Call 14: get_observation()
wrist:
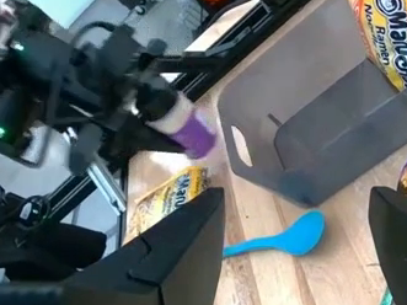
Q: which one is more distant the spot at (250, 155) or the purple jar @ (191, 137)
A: purple jar @ (191, 137)
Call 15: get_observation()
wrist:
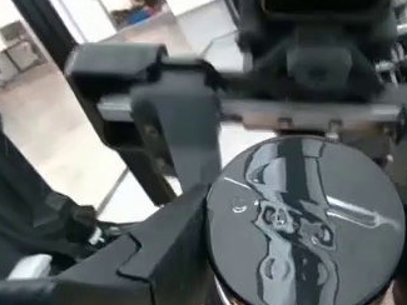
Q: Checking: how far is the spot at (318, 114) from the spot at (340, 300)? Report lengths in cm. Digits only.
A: 9.0
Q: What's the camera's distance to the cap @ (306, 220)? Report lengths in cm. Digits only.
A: 8.5
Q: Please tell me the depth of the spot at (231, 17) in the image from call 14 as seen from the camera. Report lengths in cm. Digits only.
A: 67.6
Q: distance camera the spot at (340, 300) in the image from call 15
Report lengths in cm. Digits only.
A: 7.5
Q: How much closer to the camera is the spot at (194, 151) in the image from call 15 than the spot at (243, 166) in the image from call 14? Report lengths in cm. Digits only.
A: 19.3
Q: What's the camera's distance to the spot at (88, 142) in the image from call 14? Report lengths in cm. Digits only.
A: 38.9
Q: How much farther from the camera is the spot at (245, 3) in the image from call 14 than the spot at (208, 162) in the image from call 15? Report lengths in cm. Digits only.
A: 52.6
